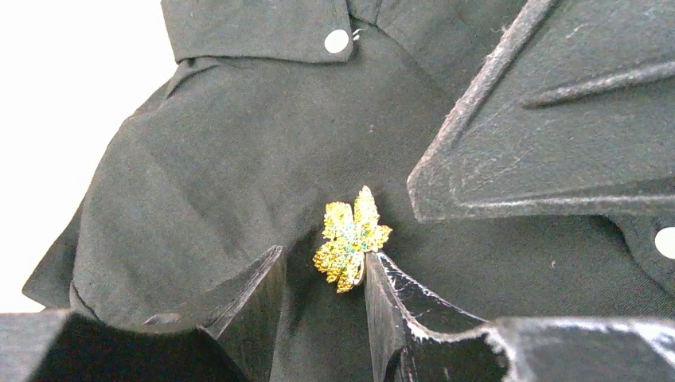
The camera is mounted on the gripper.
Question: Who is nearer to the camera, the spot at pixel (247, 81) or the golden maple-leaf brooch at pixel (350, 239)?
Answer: The golden maple-leaf brooch at pixel (350, 239).

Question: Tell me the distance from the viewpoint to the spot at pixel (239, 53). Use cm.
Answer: About 16.7cm.

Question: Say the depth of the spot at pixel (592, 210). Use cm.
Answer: About 6.4cm.

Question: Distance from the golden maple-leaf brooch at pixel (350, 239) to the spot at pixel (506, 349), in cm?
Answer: About 10.6cm.

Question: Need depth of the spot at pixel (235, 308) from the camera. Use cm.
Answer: About 8.1cm.

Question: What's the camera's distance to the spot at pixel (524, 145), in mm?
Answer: About 67mm.

